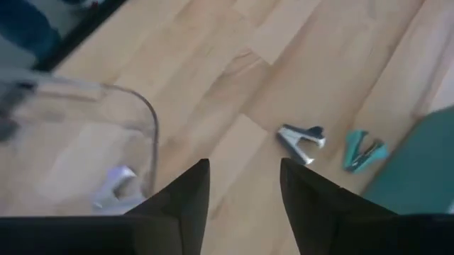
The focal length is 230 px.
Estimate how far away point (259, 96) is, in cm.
30.2
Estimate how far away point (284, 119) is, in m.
0.303
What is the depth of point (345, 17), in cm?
34.7
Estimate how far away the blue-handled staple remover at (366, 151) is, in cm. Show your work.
Actual span ≈ 5.5 cm
Endpoints: (346, 150), (387, 154)
Span in pixels = √((387 - 346)² + (154 - 150)²) = 41 px
Distance from the camera = focal length × actual span / span in pixels = 230 × 5.5 / 41 = 30.9 cm
